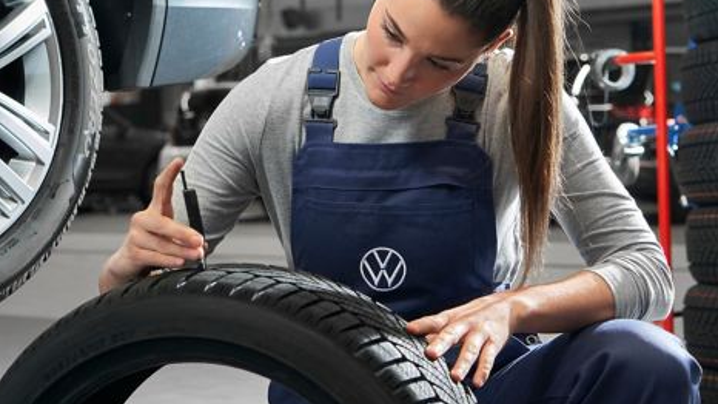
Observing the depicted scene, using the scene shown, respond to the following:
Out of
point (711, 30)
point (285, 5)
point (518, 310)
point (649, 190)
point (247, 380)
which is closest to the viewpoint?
point (518, 310)

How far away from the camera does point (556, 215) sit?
5.32 feet

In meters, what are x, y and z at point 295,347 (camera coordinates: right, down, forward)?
(-0.05, 0.12, 1.12)

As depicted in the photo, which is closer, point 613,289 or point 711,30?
point 613,289

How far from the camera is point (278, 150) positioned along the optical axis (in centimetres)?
159

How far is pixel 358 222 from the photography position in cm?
150

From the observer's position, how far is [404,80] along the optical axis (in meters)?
1.46

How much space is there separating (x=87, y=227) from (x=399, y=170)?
973 cm

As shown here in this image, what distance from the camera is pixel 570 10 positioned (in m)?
1.59

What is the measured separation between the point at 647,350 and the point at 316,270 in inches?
15.0

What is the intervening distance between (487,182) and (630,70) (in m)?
2.54

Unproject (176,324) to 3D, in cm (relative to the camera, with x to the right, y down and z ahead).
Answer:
(-16, 10, 116)

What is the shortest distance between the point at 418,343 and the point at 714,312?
5.51 ft

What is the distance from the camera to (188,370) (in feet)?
12.9

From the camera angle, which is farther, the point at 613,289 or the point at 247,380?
the point at 247,380

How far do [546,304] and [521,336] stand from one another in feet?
0.75

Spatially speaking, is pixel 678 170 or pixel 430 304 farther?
pixel 678 170

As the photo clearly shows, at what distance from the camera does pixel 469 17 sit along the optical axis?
1422mm

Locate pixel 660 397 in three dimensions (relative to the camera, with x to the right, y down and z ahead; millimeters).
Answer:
(312, 202, 1398)

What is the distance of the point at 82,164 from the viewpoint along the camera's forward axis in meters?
2.04

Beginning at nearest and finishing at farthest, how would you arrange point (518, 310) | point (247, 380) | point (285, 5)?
point (518, 310)
point (247, 380)
point (285, 5)

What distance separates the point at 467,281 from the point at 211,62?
2.93ft

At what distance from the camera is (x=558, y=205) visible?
1594 millimetres
